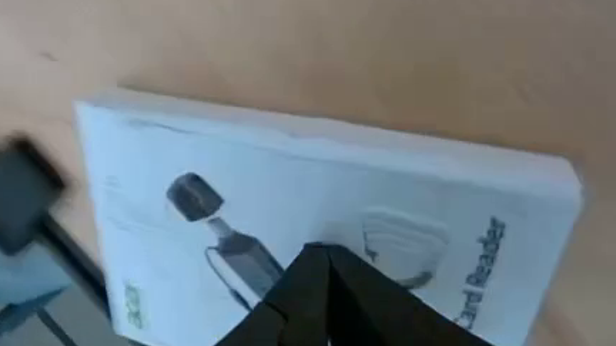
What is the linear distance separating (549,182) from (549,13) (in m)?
0.035

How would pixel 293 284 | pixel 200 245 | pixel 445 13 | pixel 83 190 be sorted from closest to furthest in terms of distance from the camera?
pixel 293 284 → pixel 445 13 → pixel 200 245 → pixel 83 190

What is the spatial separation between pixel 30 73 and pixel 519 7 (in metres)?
0.153

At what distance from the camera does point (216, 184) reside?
12.5cm

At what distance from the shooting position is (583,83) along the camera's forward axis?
0.335 ft

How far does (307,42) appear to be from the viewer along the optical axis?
118 millimetres

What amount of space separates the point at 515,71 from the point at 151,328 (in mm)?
137

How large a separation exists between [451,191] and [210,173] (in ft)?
0.203

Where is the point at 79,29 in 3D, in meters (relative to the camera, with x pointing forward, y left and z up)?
(0.141, 0.072, 0.045)

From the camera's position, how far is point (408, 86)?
0.377ft

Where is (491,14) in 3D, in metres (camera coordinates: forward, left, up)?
(0.102, -0.039, 0.034)

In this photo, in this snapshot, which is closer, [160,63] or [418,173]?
[418,173]

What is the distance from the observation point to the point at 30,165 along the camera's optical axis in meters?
0.167

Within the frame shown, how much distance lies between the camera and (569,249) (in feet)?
0.388

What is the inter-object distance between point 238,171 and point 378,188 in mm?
37

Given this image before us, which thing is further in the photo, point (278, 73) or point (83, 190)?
point (83, 190)

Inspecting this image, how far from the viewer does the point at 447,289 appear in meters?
0.118

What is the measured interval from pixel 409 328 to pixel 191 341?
0.358ft

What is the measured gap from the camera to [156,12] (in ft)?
0.424

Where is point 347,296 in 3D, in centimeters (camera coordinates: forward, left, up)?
(8.0, -0.7, -2.2)

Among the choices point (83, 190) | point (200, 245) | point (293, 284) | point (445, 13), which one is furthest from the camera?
point (83, 190)

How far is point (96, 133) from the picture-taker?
0.130 m

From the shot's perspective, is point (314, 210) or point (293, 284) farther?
point (314, 210)
